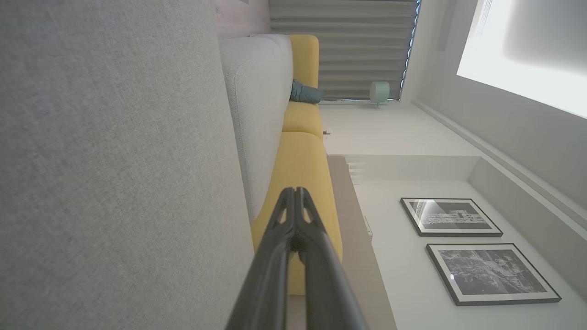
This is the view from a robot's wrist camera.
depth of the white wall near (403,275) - 1.3 meters.
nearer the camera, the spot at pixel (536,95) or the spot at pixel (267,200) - The spot at pixel (267,200).
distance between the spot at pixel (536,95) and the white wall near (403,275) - 1.8 meters.
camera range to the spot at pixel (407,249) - 1.5 meters.
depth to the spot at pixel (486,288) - 1.2 meters.
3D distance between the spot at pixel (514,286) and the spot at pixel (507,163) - 1.2 meters.
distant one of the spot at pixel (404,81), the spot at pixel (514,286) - The spot at pixel (404,81).
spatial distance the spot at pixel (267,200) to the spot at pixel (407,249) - 1.1 meters.
